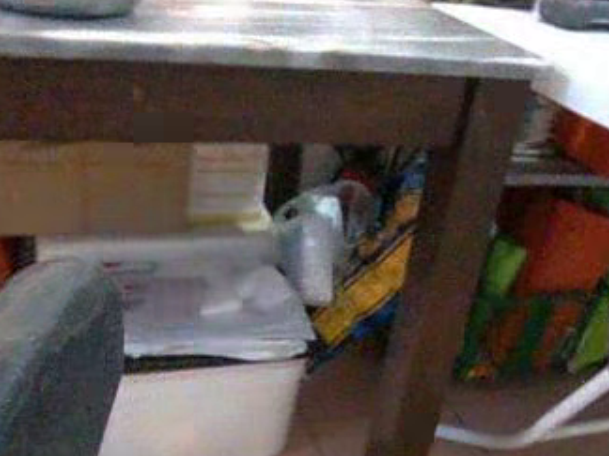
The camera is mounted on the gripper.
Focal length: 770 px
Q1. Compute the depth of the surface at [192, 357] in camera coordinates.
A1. About 1067 mm.

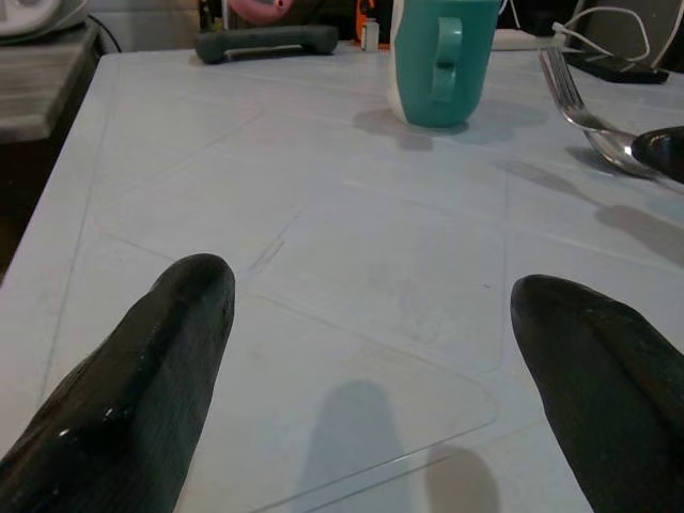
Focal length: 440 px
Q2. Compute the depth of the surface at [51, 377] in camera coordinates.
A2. About 147 mm.

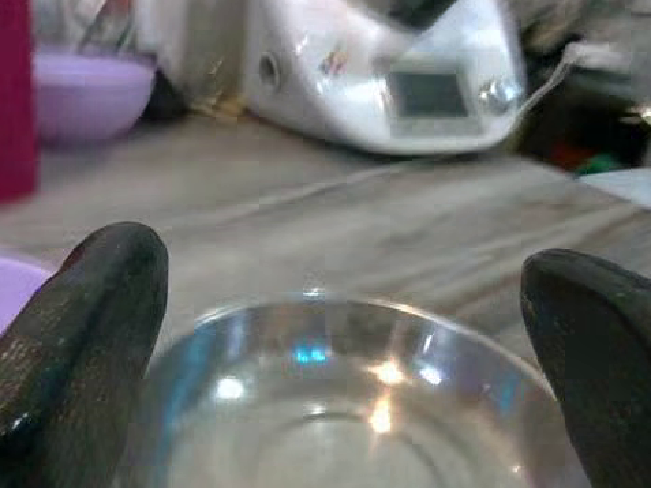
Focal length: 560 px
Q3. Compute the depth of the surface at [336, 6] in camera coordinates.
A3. About 527 mm.

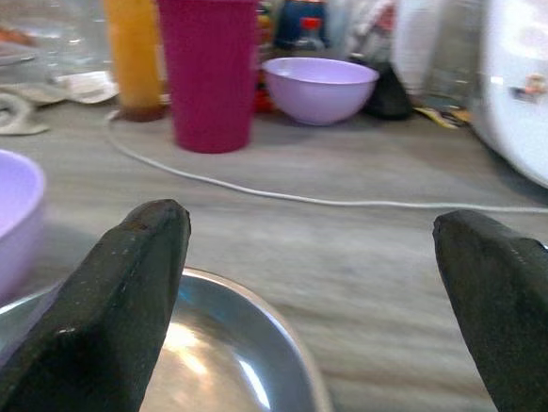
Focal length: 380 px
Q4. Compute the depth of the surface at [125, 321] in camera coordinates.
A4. About 64 mm.

